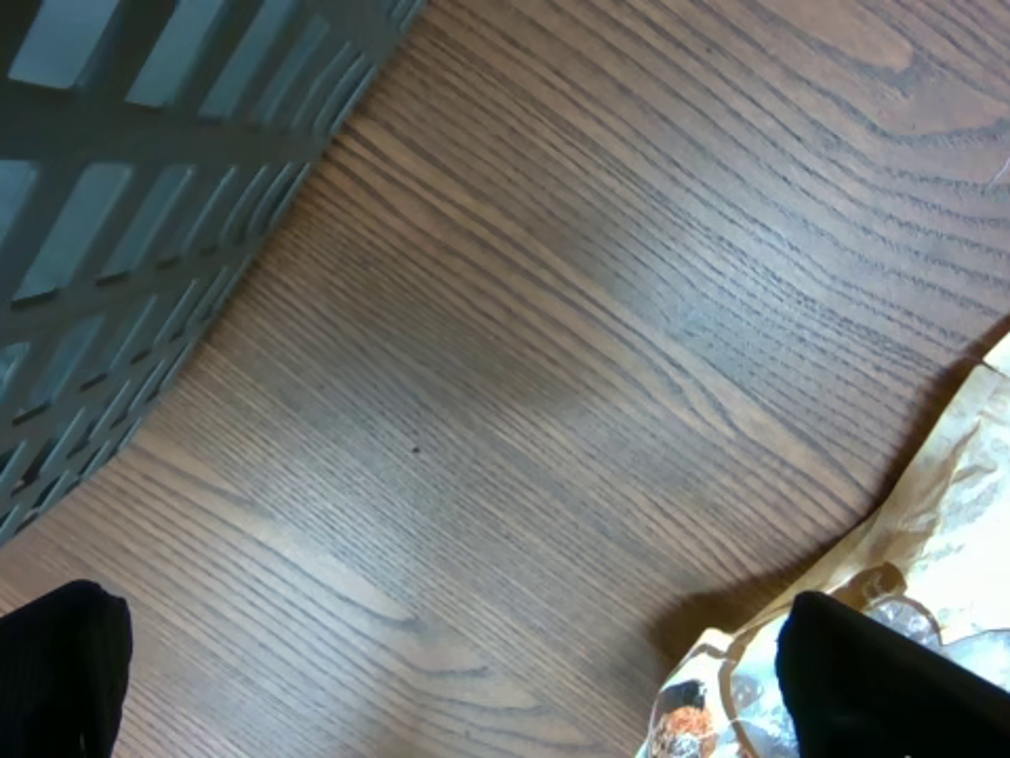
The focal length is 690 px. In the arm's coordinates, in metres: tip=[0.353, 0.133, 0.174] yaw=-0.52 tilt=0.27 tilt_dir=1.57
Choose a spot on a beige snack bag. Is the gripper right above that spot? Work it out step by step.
Beige snack bag: at (975, 565)
Going straight down, the gripper lands at: (506, 366)
Error right in the picture ≈ 0.165 m
Error up in the picture ≈ -0.057 m
Picture right, in the arm's axes = (cos(yaw), sin(yaw)) = (cos(-0.52), sin(-0.52)) = (0.868, -0.497)
Picture up, in the arm's axes = (-sin(yaw), cos(yaw)) = (0.497, 0.868)
Move = error right * picture right + error up * picture up = 0.165 * (0.868, -0.497) + (-0.057) * (0.497, 0.868) = (0.115, -0.131) m
Goal = tip + move = (0.353, 0.133) + (0.115, -0.131) = (0.468, 0.002) m
Length of the move = sqrt(0.115^2 + (-0.131)^2) = 0.174 m
Lined up (within 0.02 m)? 0.174 >= 0.02, so no
